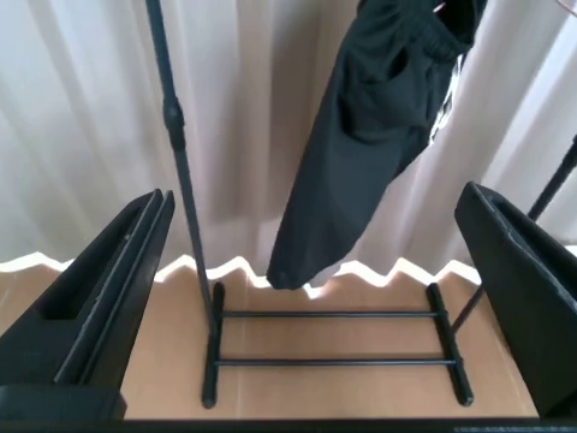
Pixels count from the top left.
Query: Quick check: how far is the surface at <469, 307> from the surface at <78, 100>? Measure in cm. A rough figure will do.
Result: I'd say 121 cm.
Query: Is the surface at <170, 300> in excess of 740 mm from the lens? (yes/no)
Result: Yes
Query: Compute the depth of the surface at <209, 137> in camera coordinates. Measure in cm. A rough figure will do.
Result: I'd estimate 104 cm.
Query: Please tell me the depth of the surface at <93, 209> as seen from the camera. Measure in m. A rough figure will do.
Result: Maybe 1.27 m.
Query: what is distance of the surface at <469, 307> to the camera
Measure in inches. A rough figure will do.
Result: Approximately 46 in.
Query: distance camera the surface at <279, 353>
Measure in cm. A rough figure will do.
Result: About 129 cm.
